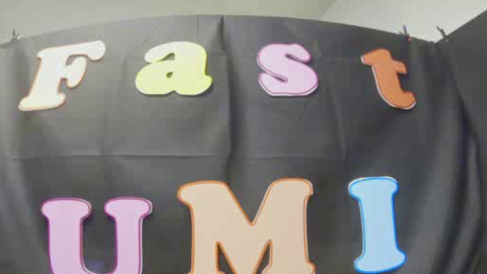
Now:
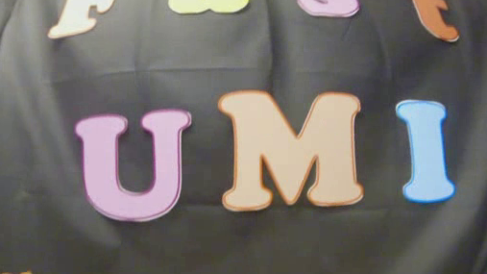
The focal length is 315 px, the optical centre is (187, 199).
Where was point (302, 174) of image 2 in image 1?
[256, 258]
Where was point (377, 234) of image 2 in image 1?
out of view
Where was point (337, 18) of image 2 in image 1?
[296, 97]
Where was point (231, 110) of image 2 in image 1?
[189, 199]
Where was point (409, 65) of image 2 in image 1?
[364, 140]
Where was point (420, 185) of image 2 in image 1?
[371, 257]
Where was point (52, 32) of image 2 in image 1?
[22, 104]
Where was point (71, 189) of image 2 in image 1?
[37, 266]
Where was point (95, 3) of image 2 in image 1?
[66, 76]
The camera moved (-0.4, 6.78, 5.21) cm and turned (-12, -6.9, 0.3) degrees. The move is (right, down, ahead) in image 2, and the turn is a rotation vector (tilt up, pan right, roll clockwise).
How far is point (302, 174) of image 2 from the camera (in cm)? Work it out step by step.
Same point in image 1: (256, 258)
Lens distortion: too large to triangulate
Depth by eye ≈ 69.1 cm
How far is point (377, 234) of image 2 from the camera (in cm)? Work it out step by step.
Same point in image 1: out of view, so can't triangulate
Depth by eye ≈ 66.4 cm
